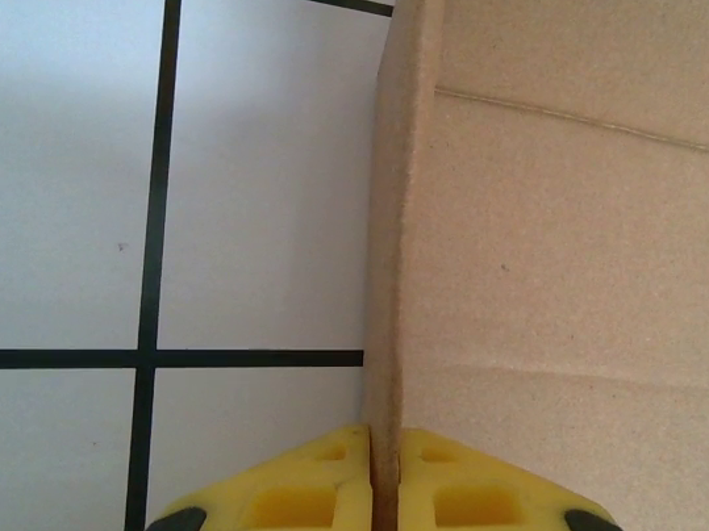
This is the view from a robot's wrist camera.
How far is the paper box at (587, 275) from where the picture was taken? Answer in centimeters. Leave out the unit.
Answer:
14.6
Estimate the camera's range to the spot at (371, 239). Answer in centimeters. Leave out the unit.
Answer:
13.2
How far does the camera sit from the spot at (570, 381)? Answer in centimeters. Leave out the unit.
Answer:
13.8
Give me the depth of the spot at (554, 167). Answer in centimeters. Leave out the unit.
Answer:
15.0
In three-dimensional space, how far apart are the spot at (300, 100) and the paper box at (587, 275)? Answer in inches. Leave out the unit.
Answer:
3.7
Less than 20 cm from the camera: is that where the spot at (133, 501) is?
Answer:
Yes.
